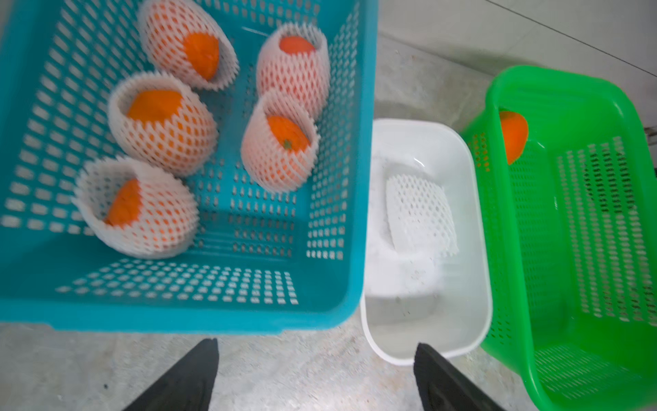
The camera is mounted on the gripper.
gripper-frame in-plane end effector move to the blue basket seen at (337,177) - 2 centimeters to the right / 2 centimeters up
the white tub seen at (391,359) lateral offset from jaws - 7 centimeters to the right
the blue basket seen at (337,177) forward separation from the gripper tips along the approach axis - 15 centimeters
the white tub seen at (391,359) approach depth from fingertips - 8 centimeters
